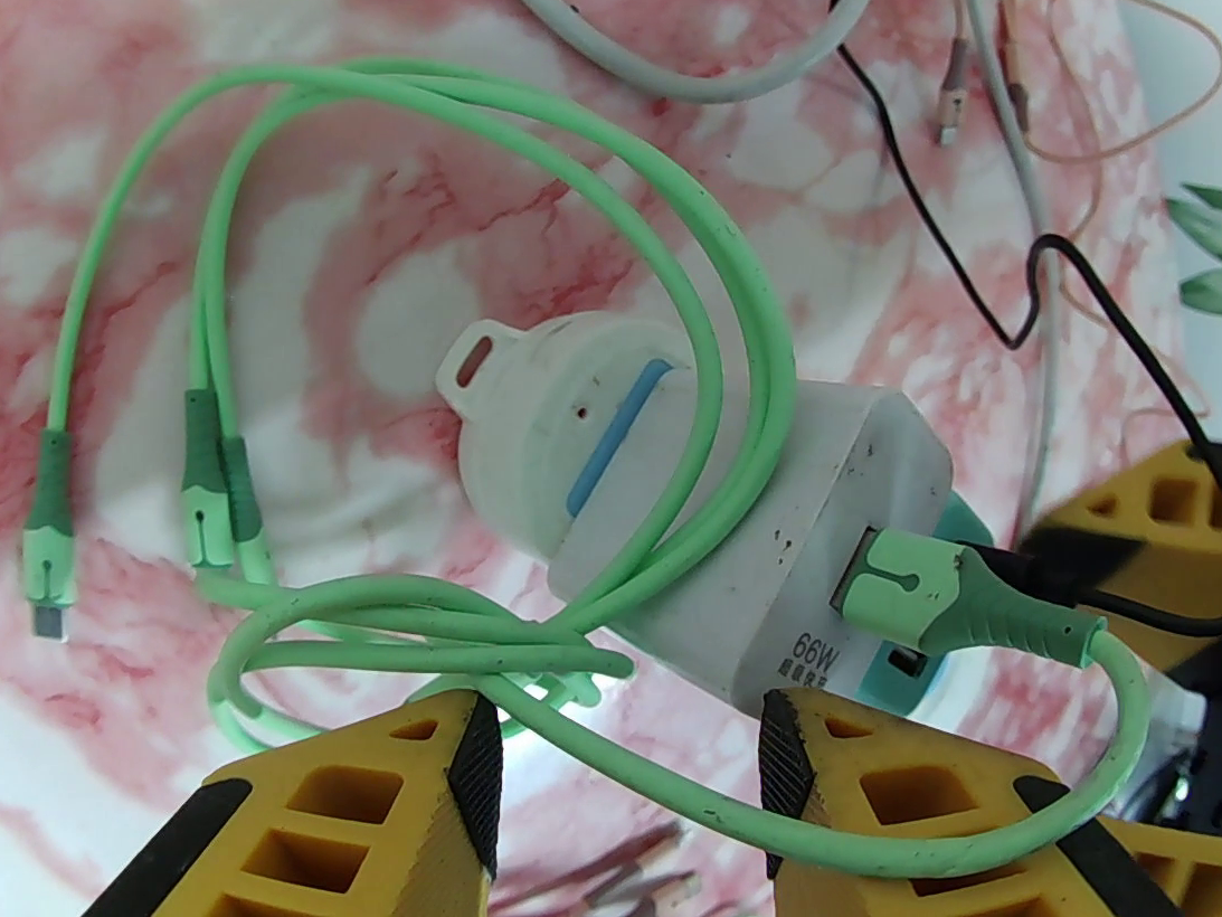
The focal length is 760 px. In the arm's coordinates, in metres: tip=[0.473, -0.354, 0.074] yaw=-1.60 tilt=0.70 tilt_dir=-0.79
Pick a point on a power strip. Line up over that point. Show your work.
Power strip: at (542, 434)
Going straight down, the gripper lands at: (578, 690)
Gap right in the picture ≈ 0.010 m (measured in the arm's xy plane; from this camera angle, the point appears left of the landing spot)
Gap up in the picture ≈ 0.031 m
Picture right, in the arm's axes = (cos(yaw), sin(yaw)) = (cos(-1.60), sin(-1.60)) = (-0.029, -1.000)
Picture up, in the arm's axes = (-sin(yaw), cos(yaw)) = (1.000, -0.029)
Move = gap right * picture right + gap up * picture up = 0.010 * (-0.029, -1.000) + 0.031 * (1.000, -0.029) = (0.031, -0.011) m
Goal = tip + move = (0.473, -0.354) + (0.031, -0.011) = (0.504, -0.365) m
Distance to move = sqrt(0.031^2 + (-0.011)^2) = 0.033 m
Lined up before moving (within 0.02 m)? 0.033 >= 0.02, so no
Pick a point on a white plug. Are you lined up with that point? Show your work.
White plug: at (716, 602)
Going straight down, the gripper lands at: (578, 690)
Gap right in the picture ≈ 0.016 m
Gap up in the picture ≈ 0.012 m
Picture right, in the arm's axes = (cos(yaw), sin(yaw)) = (cos(-1.60), sin(-1.60)) = (-0.029, -1.000)
Picture up, in the arm's axes = (-sin(yaw), cos(yaw)) = (1.000, -0.029)
Move = gap right * picture right + gap up * picture up = 0.016 * (-0.029, -1.000) + 0.012 * (1.000, -0.029) = (0.012, -0.016) m
Goal = tip + move = (0.473, -0.354) + (0.012, -0.016) = (0.485, -0.370) m
Distance to move = sqrt(0.012^2 + (-0.016)^2) = 0.02000 m
Lined up (within 0.02 m)? 0.02000 >= 0.02, so no
